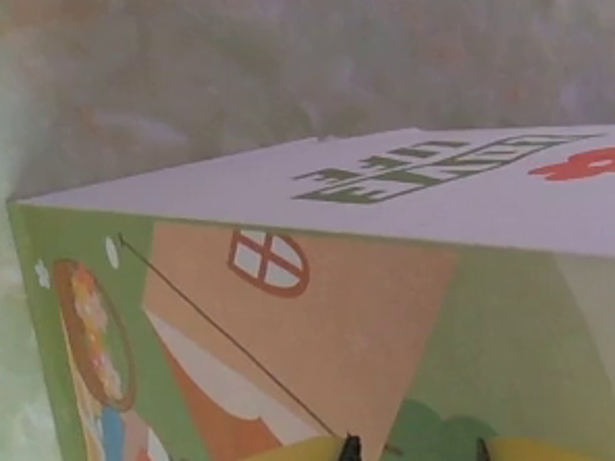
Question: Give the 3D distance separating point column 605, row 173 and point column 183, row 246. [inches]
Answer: 3.2 inches

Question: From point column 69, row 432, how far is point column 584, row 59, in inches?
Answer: 11.3 inches

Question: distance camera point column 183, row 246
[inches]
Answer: 6.5 inches

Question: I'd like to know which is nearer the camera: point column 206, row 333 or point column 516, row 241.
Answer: Point column 516, row 241

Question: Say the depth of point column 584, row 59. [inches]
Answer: 15.3 inches

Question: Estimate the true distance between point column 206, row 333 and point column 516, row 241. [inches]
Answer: 3.3 inches

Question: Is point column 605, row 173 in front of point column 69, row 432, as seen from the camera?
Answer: Yes

